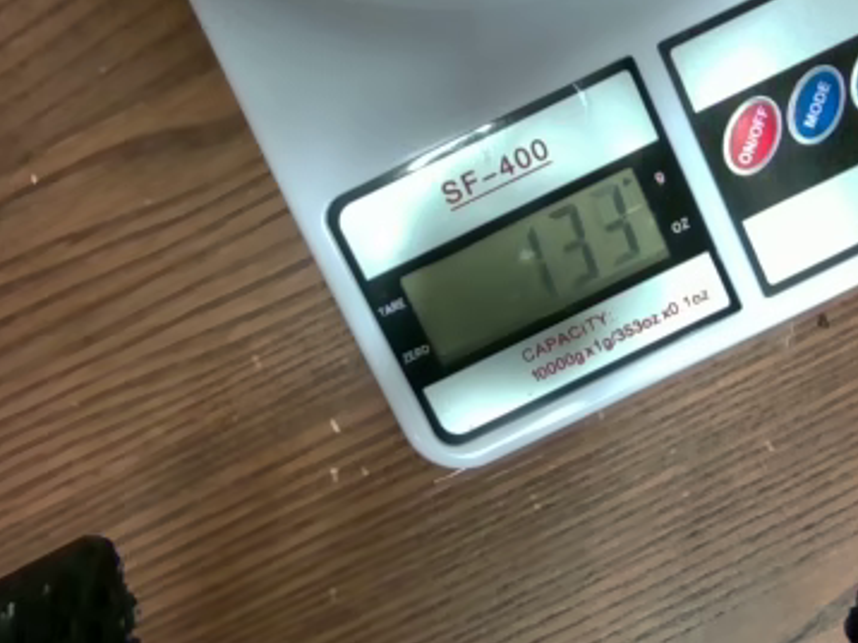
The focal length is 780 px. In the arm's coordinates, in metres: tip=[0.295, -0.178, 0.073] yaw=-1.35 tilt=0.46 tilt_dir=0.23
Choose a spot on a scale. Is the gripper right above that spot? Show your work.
Scale: pixel (617, 154)
Spot straight below the gripper: (508, 461)
Gap right in the image ≈ 0.022 m
Gap up in the image ≈ 0.066 m
Image right, in the arm's axes = (cos(yaw), sin(yaw)) = (cos(-1.35), sin(-1.35)) = (0.219, -0.976)
Image up, in the arm's axes = (-sin(yaw), cos(yaw)) = (0.976, 0.219)
Move = gap right × image right + gap up × image up = 0.022 × (0.219, -0.976) + 0.066 × (0.976, 0.219) = (0.069, -0.007) m
Target = tip + move = (0.295, -0.178) + (0.069, -0.007) = (0.364, -0.185) m
Distance to move = √(0.069² + (-0.007)²) = 0.069 m
Lined up (within 0.02 m)? 0.069 ≥ 0.02, so no
